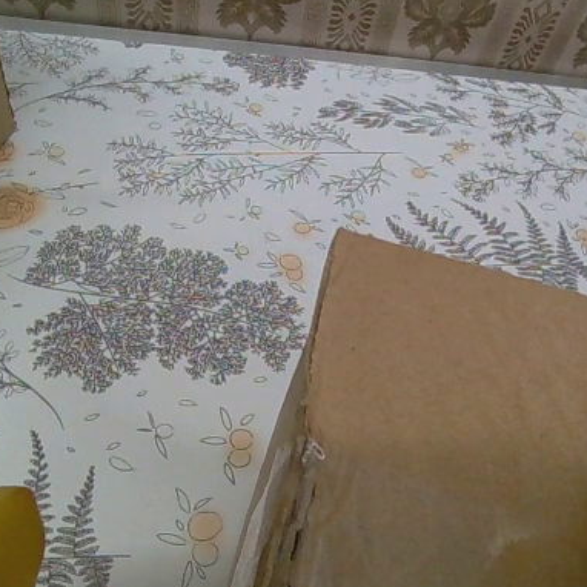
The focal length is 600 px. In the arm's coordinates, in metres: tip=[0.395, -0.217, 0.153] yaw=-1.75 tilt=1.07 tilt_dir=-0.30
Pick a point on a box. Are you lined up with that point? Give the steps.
Box: pixel (455, 481)
Spot straight below the gripper: (337, 510)
Offset right in the image: about 0.017 m
Offset up in the image: about 0.004 m
Image right, in the arm's axes = (cos(yaw), sin(yaw)) = (cos(-1.75), sin(-1.75)) = (-0.178, -0.984)
Image up, in the arm's axes = (-sin(yaw), cos(yaw)) = (0.984, -0.178)
Move = offset right * image right + offset up * image up = 0.017 * (-0.178, -0.984) + 0.004 * (0.984, -0.178) = (0.001, -0.017) m
Target = tip + move = (0.395, -0.217) + (0.001, -0.017) = (0.396, -0.234) m
Distance to move = sqrt(0.001^2 + (-0.017)^2) = 0.017 m
Lined up (within 0.02 m)? 0.017 < 0.02, so yes
